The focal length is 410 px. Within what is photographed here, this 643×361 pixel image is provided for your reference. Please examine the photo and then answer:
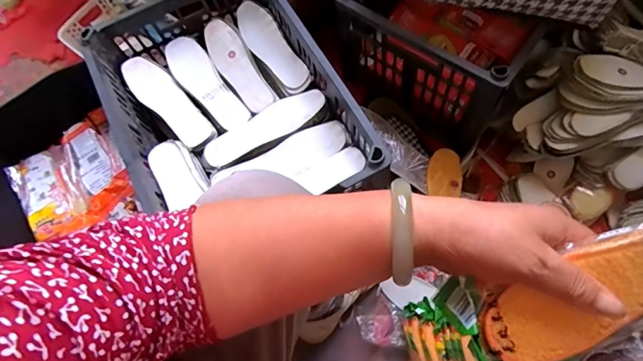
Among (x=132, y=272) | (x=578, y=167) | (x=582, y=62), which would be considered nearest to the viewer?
(x=132, y=272)

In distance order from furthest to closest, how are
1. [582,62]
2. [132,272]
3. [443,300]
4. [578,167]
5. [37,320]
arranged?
[578,167]
[582,62]
[443,300]
[132,272]
[37,320]

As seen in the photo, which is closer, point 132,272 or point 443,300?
point 132,272

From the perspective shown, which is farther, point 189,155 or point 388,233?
point 189,155

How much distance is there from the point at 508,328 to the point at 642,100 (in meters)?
0.608

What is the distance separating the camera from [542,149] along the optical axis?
2.403 feet

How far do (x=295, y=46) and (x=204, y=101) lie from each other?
19.6 cm

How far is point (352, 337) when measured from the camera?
754 mm

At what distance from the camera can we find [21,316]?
0.667 ft

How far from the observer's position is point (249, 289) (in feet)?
0.922

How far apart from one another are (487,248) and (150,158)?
57.9cm

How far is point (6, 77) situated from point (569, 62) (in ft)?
4.318

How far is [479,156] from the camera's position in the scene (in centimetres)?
84.2

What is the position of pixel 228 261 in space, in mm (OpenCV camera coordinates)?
(-62, 54, 278)

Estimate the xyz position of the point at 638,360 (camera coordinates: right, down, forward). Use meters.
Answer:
(0.191, 0.108, 0.238)

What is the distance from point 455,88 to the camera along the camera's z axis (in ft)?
2.344

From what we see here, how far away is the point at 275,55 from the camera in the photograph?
772 millimetres

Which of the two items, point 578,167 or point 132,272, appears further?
point 578,167

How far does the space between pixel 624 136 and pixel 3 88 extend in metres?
1.429

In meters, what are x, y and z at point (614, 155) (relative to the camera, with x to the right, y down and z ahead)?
(0.554, -0.047, 0.744)

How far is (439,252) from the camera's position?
0.263 metres

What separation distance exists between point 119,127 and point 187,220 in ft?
1.418

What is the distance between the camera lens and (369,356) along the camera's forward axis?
29.19 inches
